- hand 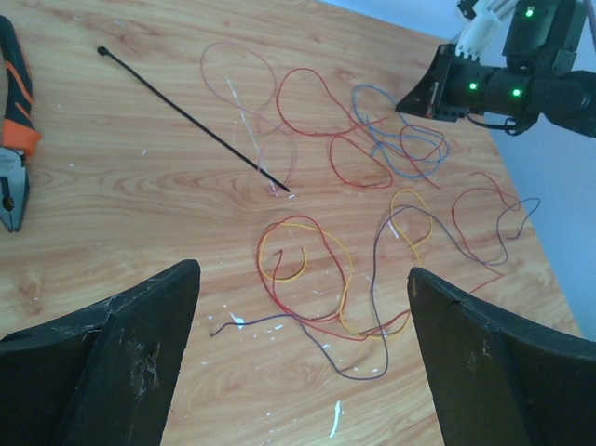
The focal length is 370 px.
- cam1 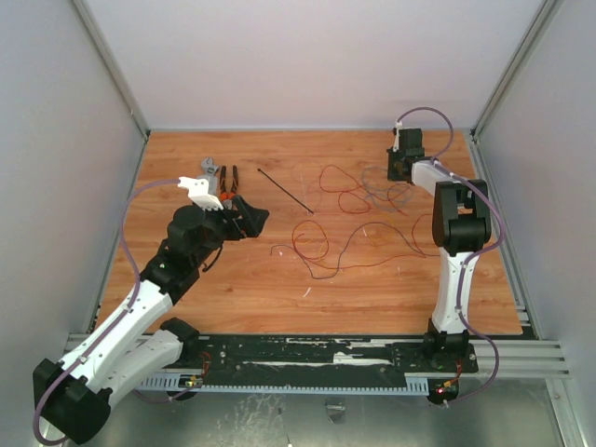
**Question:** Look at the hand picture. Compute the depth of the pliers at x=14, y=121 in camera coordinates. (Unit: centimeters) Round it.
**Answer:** 29 centimeters.

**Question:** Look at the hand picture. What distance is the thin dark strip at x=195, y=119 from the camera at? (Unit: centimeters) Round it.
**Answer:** 40 centimeters.

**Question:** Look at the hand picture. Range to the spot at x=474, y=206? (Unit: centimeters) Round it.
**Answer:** 62 centimeters.

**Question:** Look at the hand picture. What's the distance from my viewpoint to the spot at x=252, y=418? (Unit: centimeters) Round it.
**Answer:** 32 centimeters.

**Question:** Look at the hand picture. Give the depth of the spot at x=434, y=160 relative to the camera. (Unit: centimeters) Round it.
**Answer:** 61 centimeters.

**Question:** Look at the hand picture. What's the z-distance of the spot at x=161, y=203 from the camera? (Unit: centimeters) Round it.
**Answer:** 35 centimeters.

